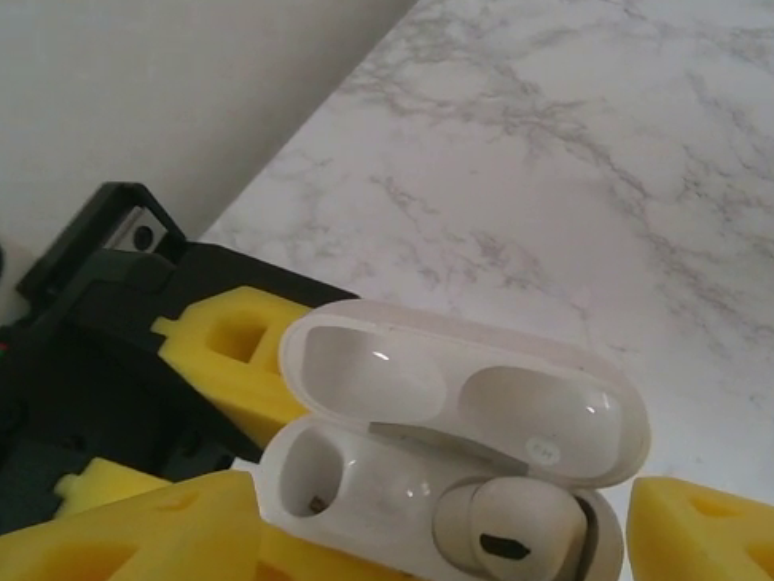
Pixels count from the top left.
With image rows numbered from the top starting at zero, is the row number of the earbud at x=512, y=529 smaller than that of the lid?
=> No
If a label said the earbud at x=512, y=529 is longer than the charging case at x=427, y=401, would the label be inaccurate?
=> Yes
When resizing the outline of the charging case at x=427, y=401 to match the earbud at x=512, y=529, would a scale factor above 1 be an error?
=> Yes
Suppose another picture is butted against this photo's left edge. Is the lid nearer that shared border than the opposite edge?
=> No
